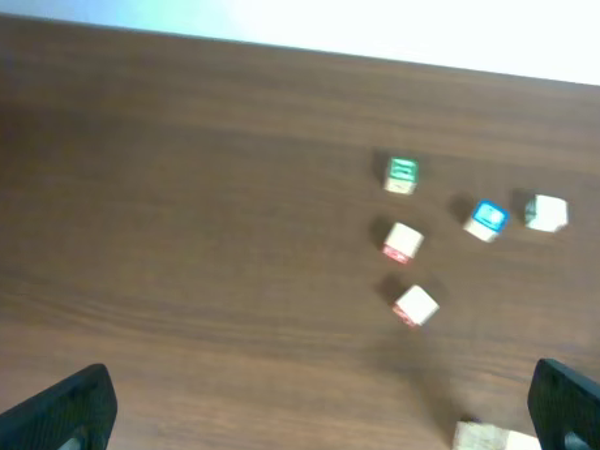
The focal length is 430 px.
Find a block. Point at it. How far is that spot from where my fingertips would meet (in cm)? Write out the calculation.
Where the fingertips would meet: pixel (321, 385), depth ≈ 9.5 cm
Block: pixel (485, 223), depth ≈ 48.0 cm
Forward = object depth − fingertip depth = 48.0 − 9.5 = 38.5 cm
Right of the fingertips ≈ 18.2 cm
Down from the fingertips ≈ -4.7 cm
Total distance = √(forward² + right² + down²) = √(38.5² + 18.2² + (-4.7)²) = 42.8 cm
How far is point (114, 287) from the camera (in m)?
0.47
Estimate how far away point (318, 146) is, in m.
0.55
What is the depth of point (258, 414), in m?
0.43
